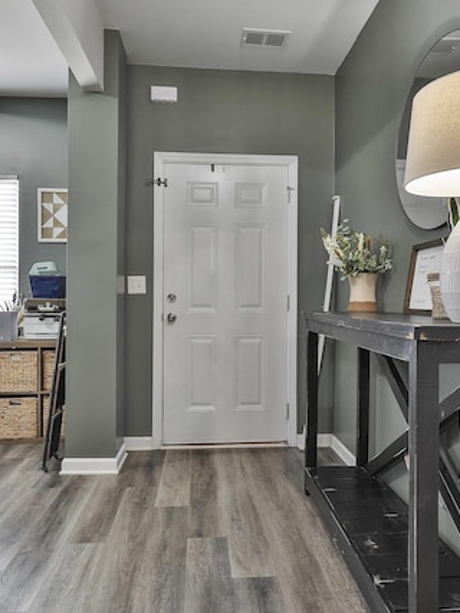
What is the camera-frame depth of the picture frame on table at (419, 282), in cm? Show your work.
Edges: (428, 241), (417, 313)
Physical span across the line of sight ≈ 31.4 cm
Span in pixels = sqrt((428 - 417)^2 + (313 - 241)^2) = 73 px
Focal length ≈ 480 px
Depth = focal length * physical span / span in pixels = 480 * 31.4 / 73 = 206.5 cm
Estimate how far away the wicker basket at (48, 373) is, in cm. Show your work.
Edges: (48, 349), (48, 391)
Physical span across the line of sight ≈ 30.9 cm
Span in pixels = 391 - 349 = 42 px
Depth = focal length * physical span / span in pixels = 480 * 30.9 / 42 = 353.1 cm
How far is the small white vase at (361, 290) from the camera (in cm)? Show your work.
Edges: (363, 272), (363, 313)
Physical span across the line of sight ≈ 20.1 cm
Span in pixels = 313 - 272 = 41 px
Depth = focal length * physical span / span in pixels = 480 * 20.1 / 41 = 235.3 cm
